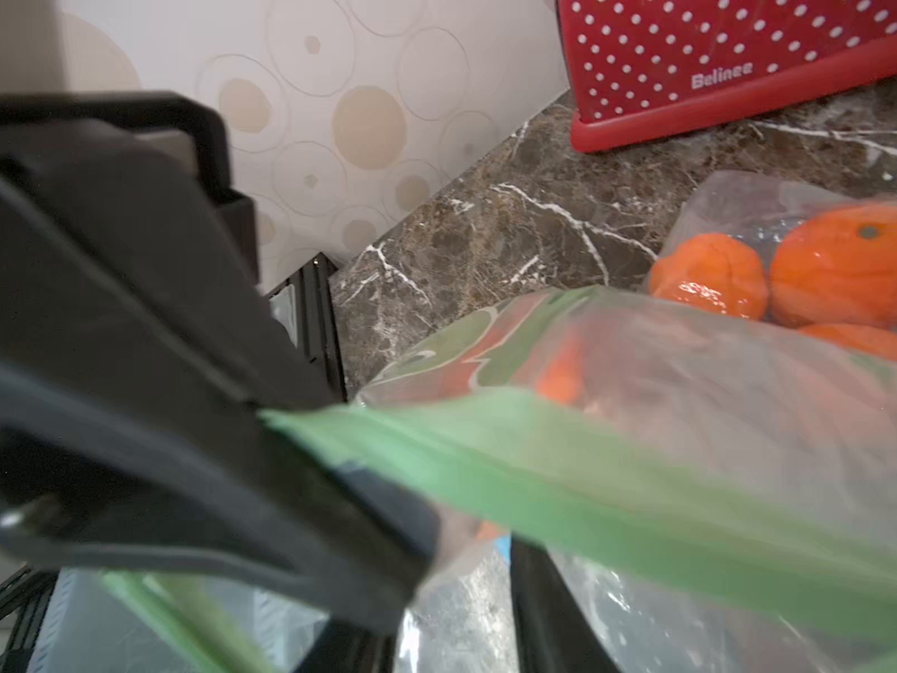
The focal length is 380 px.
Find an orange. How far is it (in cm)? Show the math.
Pixel: (854, 267)
Edges: (856, 323), (857, 206)
Span in pixels = sqrt((857 - 856)^2 + (323 - 206)^2) = 117 px
Actual span: about 6.1 cm
Depth = focal length * actual span / span in pixels = 380 * 6.1 / 117 = 19.8 cm
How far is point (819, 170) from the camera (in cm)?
30.0
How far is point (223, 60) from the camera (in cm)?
44.2
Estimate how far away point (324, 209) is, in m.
0.589
